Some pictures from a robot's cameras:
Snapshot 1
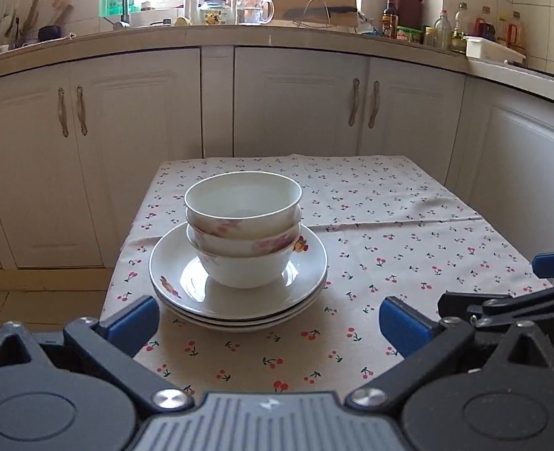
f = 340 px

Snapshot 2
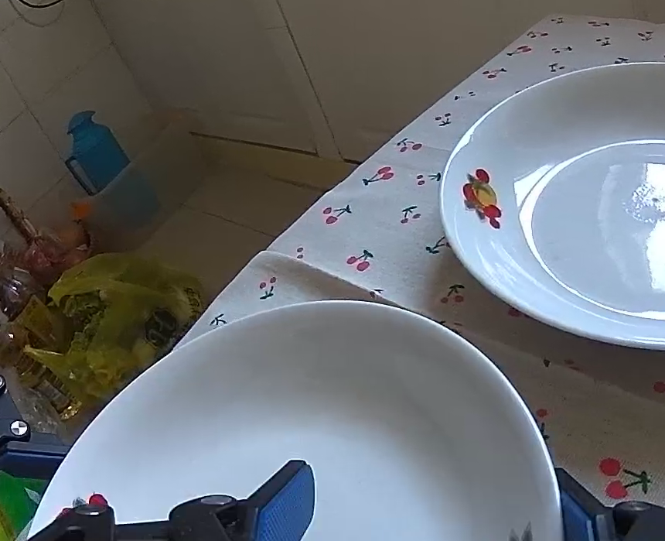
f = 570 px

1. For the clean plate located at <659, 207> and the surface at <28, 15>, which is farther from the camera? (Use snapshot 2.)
surface at <28, 15>
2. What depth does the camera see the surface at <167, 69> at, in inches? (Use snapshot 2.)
57.8
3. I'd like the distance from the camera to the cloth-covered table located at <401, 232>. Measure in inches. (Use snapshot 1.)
18.5
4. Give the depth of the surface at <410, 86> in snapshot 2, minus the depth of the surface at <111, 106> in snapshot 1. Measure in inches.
5.0
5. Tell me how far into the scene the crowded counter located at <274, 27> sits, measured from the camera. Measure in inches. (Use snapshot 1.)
29.0
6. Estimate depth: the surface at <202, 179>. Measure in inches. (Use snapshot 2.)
64.8
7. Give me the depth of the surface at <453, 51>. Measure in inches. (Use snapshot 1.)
42.2
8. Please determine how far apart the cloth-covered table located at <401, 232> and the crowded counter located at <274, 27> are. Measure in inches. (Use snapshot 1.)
23.5
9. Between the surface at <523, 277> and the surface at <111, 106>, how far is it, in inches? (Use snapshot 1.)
38.6
